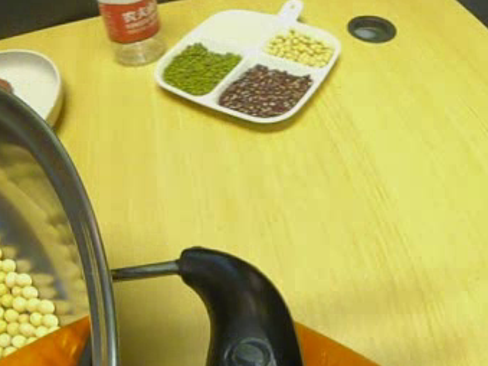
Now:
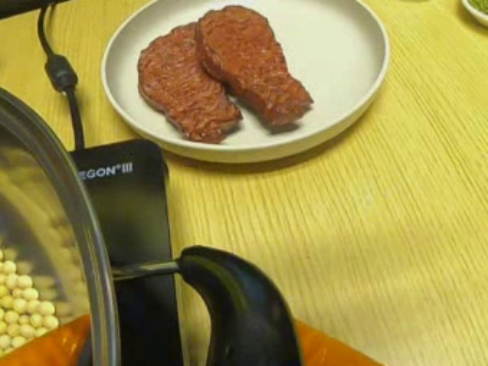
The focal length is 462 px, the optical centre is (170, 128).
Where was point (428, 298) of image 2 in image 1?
hidden
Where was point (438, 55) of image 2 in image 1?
[111, 116]
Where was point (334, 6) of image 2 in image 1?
[50, 76]
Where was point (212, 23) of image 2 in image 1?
out of view
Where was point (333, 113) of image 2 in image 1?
hidden
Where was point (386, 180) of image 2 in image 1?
hidden
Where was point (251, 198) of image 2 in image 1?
out of view
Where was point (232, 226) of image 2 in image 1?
out of view
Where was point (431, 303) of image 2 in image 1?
hidden
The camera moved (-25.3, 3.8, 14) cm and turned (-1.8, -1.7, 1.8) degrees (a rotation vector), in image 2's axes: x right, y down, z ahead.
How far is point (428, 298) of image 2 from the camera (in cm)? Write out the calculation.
In image 1: hidden, so can't triangulate
Depth ~ 19.5 cm
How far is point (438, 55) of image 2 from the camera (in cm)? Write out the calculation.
In image 1: (111, 116)
Lens distortion: too large to triangulate
Depth ~ 31.2 cm
